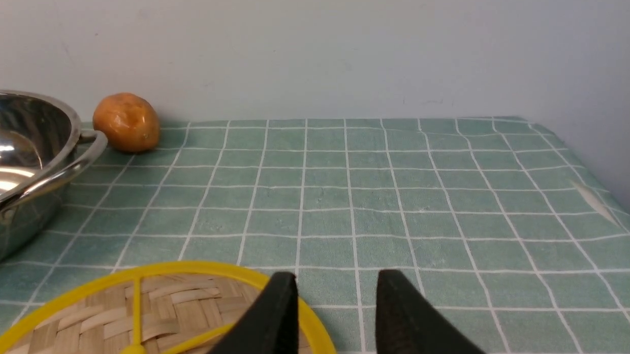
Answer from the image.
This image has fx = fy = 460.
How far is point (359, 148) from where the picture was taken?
512 millimetres
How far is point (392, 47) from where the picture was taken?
518 millimetres
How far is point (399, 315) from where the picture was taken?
91 millimetres
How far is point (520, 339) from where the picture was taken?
285 millimetres
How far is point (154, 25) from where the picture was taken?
507 millimetres
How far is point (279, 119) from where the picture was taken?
573 millimetres
